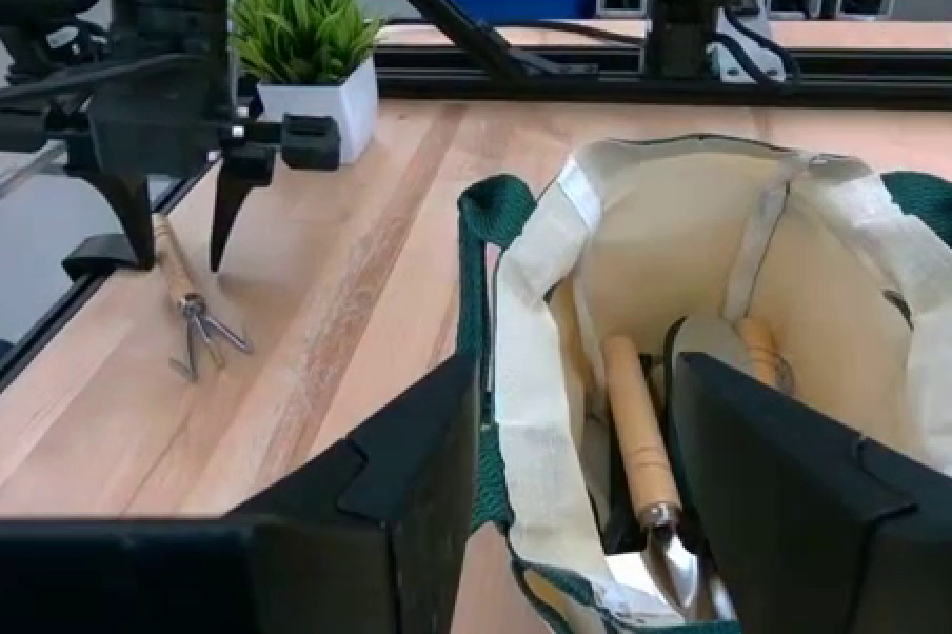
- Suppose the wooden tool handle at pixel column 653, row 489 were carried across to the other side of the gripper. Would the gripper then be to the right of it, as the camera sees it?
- yes
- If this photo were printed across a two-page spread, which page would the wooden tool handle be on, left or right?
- right
